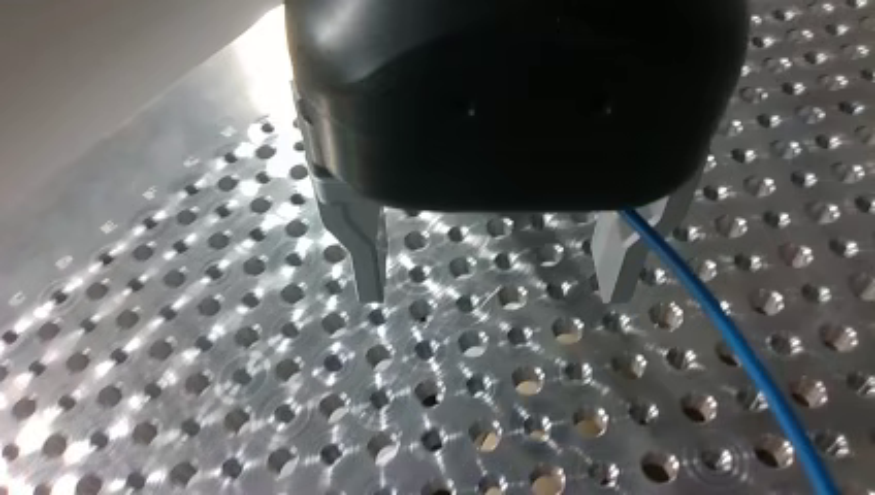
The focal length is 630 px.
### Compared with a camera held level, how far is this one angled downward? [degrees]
52 degrees.

